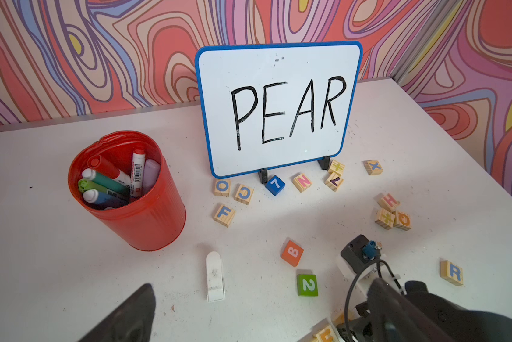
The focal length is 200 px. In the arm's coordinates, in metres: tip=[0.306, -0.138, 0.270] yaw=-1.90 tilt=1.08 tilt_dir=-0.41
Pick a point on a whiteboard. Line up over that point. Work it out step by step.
Whiteboard: at (276, 107)
Spot straight below the gripper: (228, 321)
Gap right in the picture: about 0.062 m
Gap up in the picture: about 0.304 m
Picture right, in the arm's axes = (cos(yaw), sin(yaw)) = (cos(-1.90), sin(-1.90)) = (-0.323, -0.946)
Picture up, in the arm's axes = (-sin(yaw), cos(yaw)) = (0.946, -0.323)
Move = gap right * picture right + gap up * picture up = 0.062 * (-0.323, -0.946) + 0.304 * (0.946, -0.323) = (0.268, -0.157) m
New position = tip + move = (0.306, -0.138) + (0.268, -0.157) = (0.574, -0.295) m
Length of the move = sqrt(0.268^2 + (-0.157)^2) = 0.311 m
Lined up before moving (within 0.02 m)? 0.311 >= 0.02, so no
